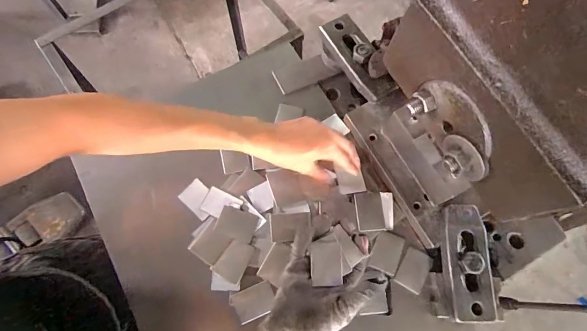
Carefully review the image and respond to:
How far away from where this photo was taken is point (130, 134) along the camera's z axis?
333 mm

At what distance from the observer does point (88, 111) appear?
1.020 feet

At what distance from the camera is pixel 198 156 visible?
0.536m

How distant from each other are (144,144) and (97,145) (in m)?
0.041

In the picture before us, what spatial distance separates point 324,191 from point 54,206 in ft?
3.560

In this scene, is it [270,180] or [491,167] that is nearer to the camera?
[491,167]

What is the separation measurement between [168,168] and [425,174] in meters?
0.360

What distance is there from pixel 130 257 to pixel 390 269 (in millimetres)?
356

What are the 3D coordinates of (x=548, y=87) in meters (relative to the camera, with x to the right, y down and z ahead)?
(0.140, -0.043, 0.192)

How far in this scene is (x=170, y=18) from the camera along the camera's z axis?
148.0cm

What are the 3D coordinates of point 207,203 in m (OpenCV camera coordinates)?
(-0.110, 0.049, 0.447)

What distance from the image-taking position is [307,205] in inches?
17.63

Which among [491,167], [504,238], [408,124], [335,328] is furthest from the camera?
[504,238]

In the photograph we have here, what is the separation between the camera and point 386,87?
473 mm

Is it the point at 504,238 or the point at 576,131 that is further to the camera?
the point at 504,238

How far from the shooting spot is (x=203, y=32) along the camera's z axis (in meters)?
1.468

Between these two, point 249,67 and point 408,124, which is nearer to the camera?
point 408,124

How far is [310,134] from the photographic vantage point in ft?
1.289

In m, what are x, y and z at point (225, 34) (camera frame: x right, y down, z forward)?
(-0.288, -0.551, 1.470)

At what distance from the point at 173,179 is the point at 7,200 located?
3.460 feet

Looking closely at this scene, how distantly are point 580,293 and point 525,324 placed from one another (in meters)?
0.300

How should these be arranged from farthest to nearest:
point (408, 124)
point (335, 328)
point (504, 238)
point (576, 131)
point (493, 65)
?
point (504, 238)
point (408, 124)
point (335, 328)
point (493, 65)
point (576, 131)

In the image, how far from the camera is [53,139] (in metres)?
0.295
